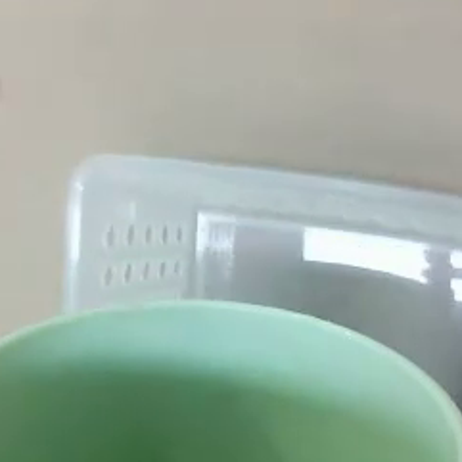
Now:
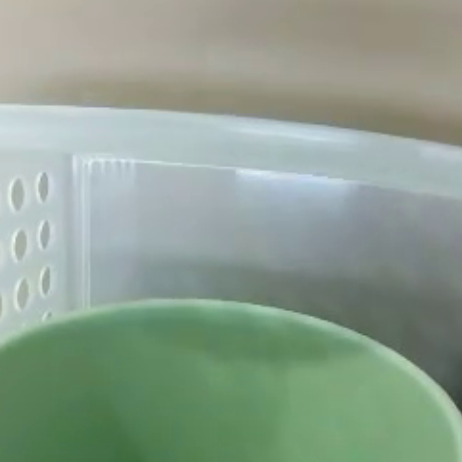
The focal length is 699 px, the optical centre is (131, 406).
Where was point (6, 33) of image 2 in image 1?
[157, 122]
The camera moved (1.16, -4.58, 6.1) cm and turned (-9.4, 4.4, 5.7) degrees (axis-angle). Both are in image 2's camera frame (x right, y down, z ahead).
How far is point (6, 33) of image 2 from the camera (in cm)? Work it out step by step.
Same point in image 1: (157, 122)
Lens distortion: too large to triangulate
Estimated depth ≈ 16.0 cm
